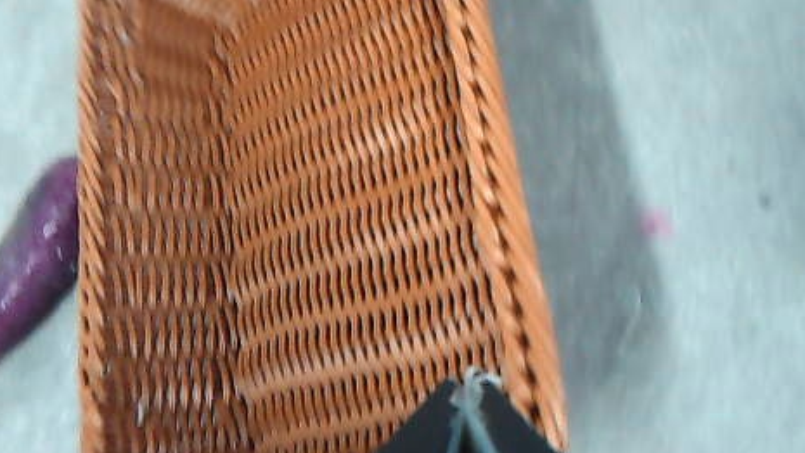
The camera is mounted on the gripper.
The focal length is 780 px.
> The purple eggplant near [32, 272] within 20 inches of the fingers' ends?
yes
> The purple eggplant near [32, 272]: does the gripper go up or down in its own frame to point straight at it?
down
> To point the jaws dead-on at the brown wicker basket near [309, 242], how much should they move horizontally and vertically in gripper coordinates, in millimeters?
left by 68 millimeters; down by 44 millimeters
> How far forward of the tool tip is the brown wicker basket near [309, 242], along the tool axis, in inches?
7.4 inches
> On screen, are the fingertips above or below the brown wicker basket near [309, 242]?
below
